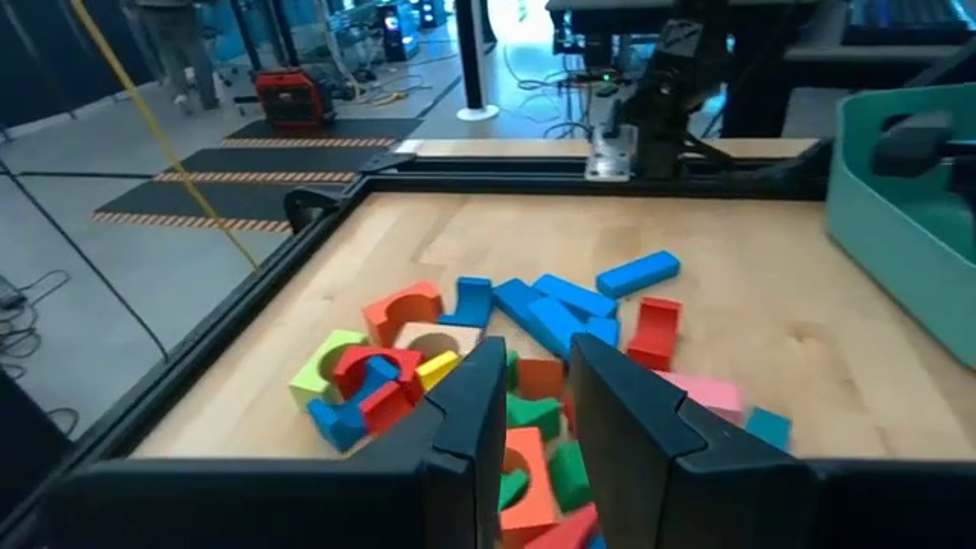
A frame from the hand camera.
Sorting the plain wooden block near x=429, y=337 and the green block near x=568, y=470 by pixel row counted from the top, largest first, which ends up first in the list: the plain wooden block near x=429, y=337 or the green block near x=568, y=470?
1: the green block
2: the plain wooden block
1: the green block
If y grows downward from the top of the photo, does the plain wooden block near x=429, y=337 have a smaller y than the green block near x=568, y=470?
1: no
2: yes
2: yes
